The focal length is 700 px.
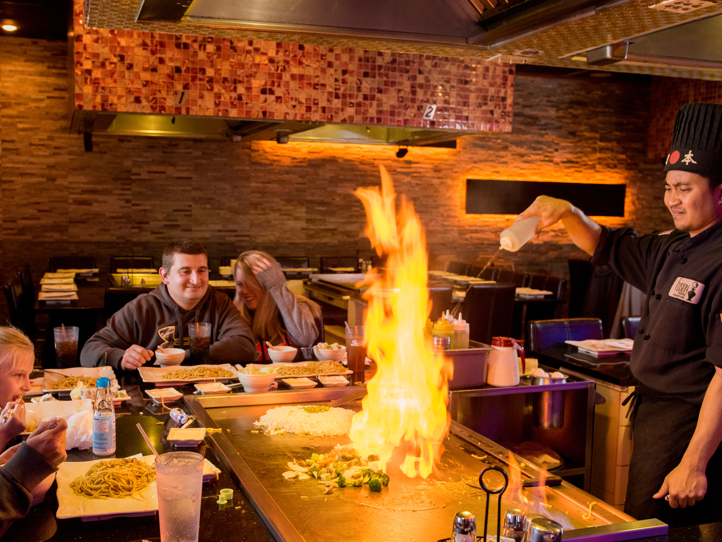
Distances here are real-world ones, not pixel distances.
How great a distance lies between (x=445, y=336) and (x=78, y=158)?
686 cm

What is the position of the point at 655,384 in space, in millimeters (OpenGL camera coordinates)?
(992, -385, -2422)

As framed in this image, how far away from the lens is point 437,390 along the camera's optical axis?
270 cm

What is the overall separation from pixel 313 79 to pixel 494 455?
195 inches

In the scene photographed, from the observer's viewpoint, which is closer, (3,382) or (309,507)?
(309,507)

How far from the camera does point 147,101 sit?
5658mm

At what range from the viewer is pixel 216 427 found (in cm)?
228

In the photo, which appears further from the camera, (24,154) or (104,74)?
(24,154)

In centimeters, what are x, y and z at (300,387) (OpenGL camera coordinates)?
(-25, -48, -284)

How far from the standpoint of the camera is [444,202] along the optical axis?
10.4 metres

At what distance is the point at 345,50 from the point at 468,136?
160 inches

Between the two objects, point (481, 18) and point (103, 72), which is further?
point (103, 72)

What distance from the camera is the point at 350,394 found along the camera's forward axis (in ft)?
9.12

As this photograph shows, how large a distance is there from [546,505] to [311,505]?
0.59 m

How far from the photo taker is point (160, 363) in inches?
123

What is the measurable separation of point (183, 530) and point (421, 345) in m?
1.56

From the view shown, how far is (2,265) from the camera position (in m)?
8.37

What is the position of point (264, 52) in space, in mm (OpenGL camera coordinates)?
(-859, 1927, -6148)

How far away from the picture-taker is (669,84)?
11.0 m

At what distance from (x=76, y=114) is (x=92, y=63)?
0.58 metres

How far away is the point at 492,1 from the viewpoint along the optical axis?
6.06ft

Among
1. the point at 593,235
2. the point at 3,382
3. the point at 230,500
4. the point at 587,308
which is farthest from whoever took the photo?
the point at 587,308

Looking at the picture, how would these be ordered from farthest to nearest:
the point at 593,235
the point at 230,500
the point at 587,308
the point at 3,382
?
the point at 587,308
the point at 593,235
the point at 3,382
the point at 230,500
